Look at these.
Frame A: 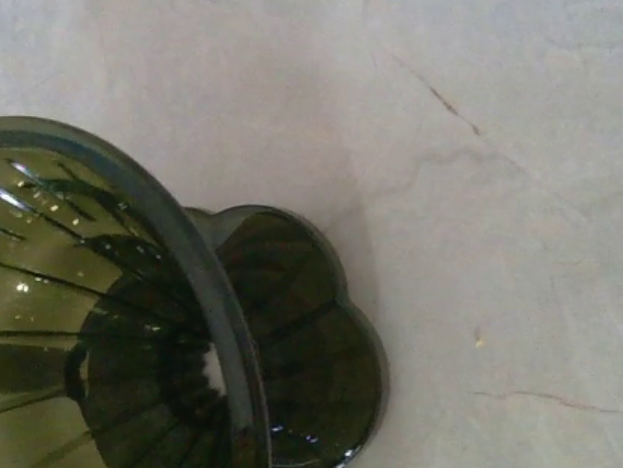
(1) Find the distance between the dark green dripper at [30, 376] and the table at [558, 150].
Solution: Approximately 13.9 cm
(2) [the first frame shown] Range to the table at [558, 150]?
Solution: Approximately 14.3 cm
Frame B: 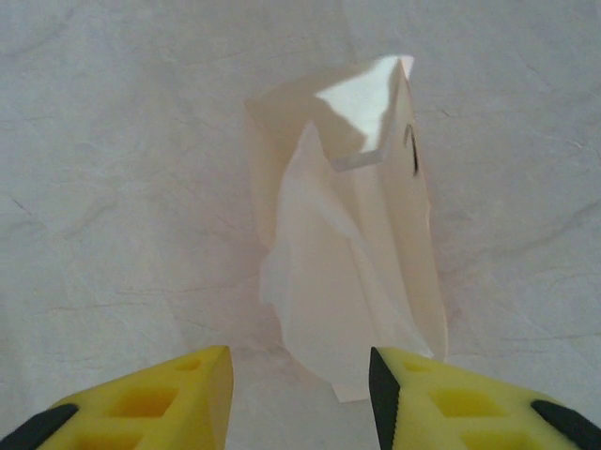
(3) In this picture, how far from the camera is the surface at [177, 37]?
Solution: Approximately 24.1 cm
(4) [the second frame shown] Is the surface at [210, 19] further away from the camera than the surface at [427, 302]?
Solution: Yep
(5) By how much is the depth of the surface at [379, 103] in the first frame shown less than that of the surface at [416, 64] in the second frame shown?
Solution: 6.0 cm
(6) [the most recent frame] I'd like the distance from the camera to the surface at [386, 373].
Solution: Approximately 7.8 cm
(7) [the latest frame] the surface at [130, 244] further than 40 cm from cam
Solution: Nope
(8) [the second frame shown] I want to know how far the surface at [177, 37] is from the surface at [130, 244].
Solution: Approximately 13.9 cm
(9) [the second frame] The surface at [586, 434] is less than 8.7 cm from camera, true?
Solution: Yep
